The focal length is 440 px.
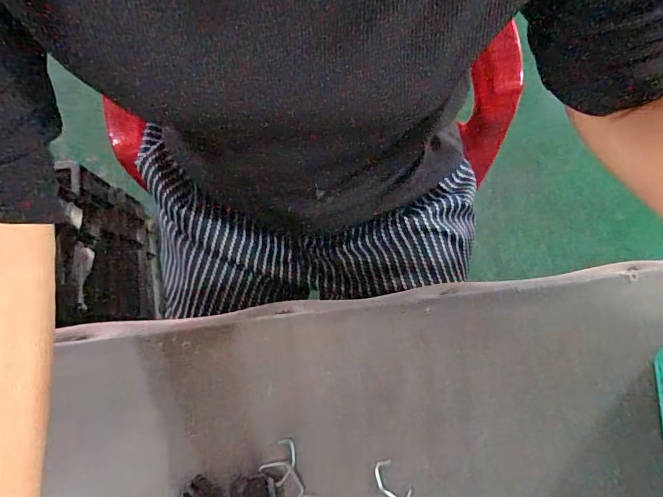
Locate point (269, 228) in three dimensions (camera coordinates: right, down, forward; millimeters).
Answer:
(-65, -22, 491)

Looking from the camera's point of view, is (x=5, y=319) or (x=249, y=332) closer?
(x=5, y=319)

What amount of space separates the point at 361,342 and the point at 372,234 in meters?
0.144

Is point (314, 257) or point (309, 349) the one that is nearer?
point (309, 349)

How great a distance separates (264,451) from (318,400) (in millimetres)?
54

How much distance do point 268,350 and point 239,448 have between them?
74mm

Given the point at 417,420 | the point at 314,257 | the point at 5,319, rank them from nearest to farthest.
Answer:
1. the point at 5,319
2. the point at 417,420
3. the point at 314,257

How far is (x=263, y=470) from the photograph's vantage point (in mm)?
349

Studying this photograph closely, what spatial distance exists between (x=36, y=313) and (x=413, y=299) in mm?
262

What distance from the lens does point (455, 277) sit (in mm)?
491

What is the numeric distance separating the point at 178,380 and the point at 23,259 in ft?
0.484

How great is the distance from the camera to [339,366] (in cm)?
36.5

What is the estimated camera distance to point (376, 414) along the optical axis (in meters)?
0.351

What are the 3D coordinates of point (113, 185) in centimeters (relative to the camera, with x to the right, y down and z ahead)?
(-26.7, -7.9, 57.1)

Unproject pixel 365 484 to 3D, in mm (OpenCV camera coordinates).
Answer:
(28, 177, 341)

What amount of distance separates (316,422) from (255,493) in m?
0.065

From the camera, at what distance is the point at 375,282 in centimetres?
48.7

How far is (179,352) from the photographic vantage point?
375mm

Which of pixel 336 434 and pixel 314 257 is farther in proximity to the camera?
pixel 314 257

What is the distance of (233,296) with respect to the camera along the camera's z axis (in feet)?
1.653

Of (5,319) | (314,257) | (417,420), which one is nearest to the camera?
(5,319)

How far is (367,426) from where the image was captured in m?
0.350

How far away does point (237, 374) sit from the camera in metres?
0.369
